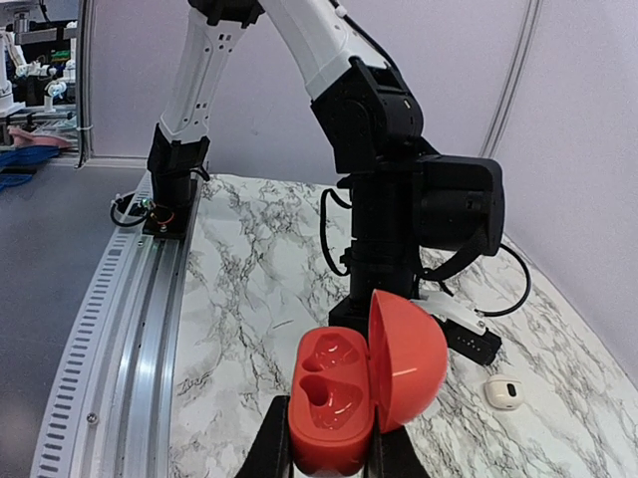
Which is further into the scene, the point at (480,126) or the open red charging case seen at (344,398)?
point at (480,126)

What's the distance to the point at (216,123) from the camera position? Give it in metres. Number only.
0.708

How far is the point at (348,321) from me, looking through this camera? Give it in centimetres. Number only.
26.4

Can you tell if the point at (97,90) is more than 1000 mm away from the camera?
no

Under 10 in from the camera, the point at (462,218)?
yes

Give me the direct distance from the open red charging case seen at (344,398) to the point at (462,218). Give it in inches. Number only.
7.0

